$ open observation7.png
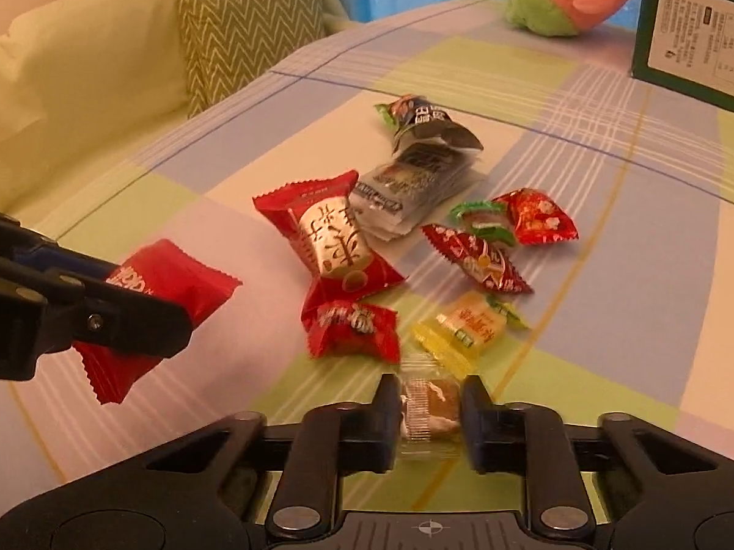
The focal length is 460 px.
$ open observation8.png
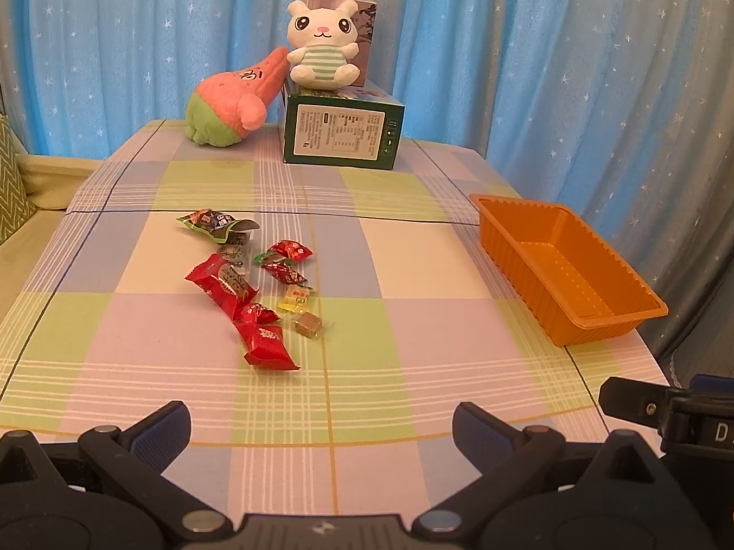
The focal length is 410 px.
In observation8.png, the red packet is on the left.
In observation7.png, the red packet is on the right.
